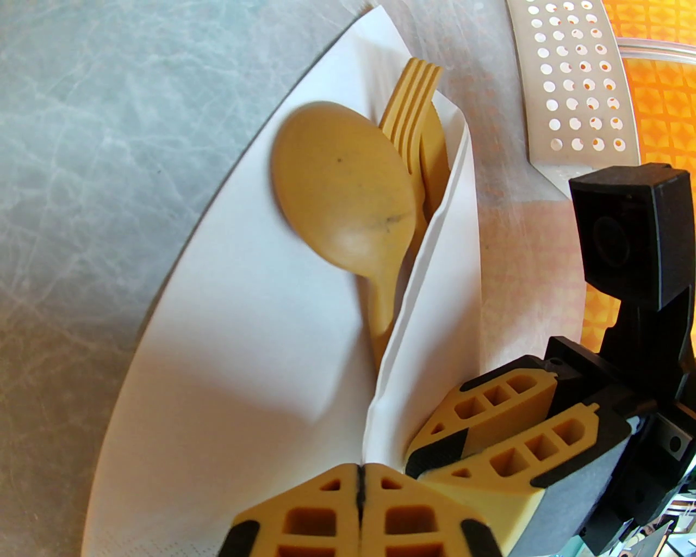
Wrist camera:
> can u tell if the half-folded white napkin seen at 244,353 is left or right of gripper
Left
